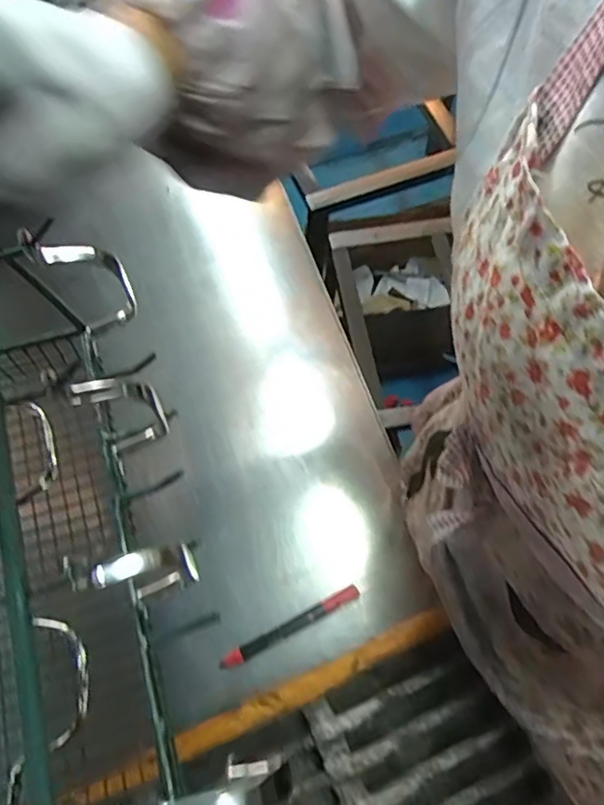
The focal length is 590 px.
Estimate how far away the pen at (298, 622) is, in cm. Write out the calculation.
Opposite edges: (219, 667), (358, 589)
True size across the line of sight: about 16.9 cm
Apparent size = sqrt((358 - 219)^2 + (667 - 589)^2) = 159 px
Distance from the camera = focal length * true size / apparent size = 590 * 16.9 / 159 = 62.7 cm
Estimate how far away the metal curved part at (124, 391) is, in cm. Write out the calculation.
Opposite edges: (71, 404), (162, 404)
True size across the line of sight: about 5.0 cm
Apparent size = 162 - 71 = 91 px
Distance from the camera = focal length * true size / apparent size = 590 * 5.0 / 91 = 32.4 cm
